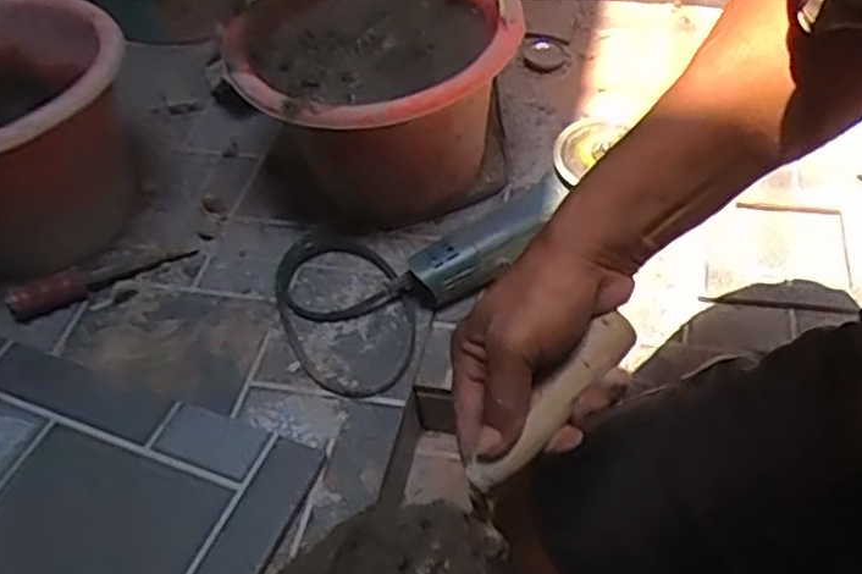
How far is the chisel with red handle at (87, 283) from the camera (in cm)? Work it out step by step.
Endpoints: (7, 308), (198, 249)
Actual span ≈ 20.6 cm
Span in the image = sqrt((198 - 7)^2 + (308 - 249)^2) = 200 px
Focal length ≈ 800 px
Distance from the camera = focal length * actual span / span in the image = 800 * 20.6 / 200 = 82.4 cm
